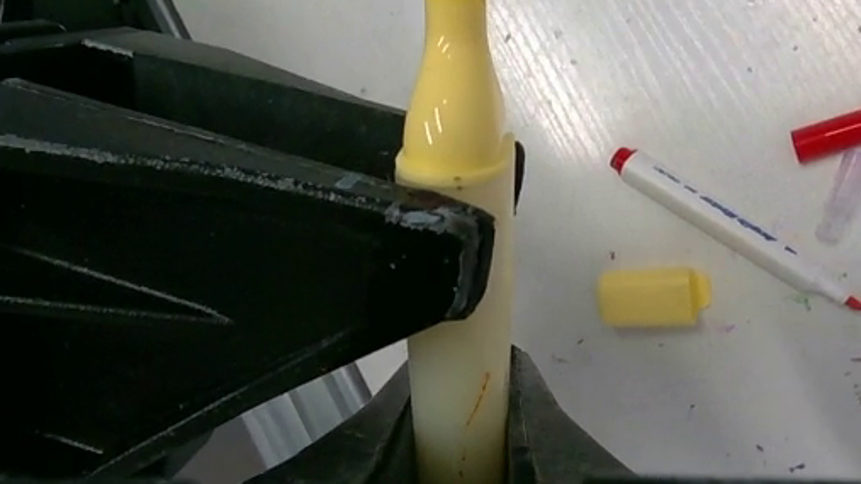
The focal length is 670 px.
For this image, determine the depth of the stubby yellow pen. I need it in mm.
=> 80
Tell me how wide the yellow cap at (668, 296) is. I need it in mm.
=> 24
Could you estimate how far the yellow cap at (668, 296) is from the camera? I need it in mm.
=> 268
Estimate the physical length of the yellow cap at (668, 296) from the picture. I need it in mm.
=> 46
